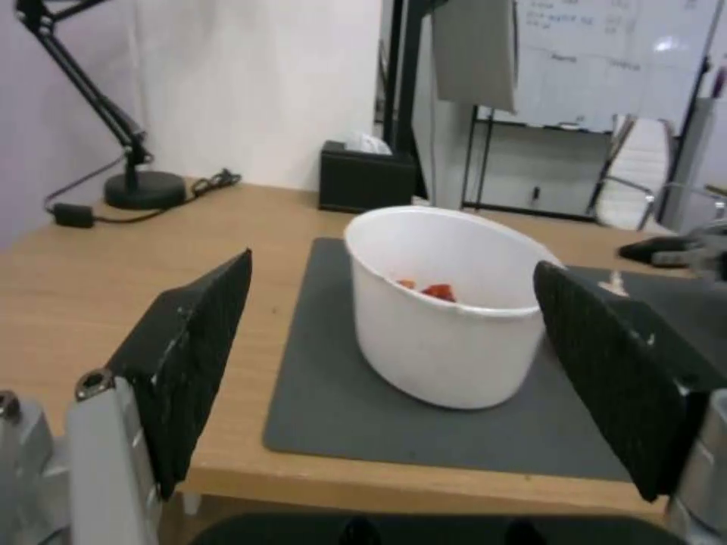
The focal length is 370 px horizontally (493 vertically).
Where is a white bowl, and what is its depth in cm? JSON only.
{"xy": [460, 354], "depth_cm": 31.6}
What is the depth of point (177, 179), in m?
0.757
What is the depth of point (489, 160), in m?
3.110
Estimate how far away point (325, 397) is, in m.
0.349
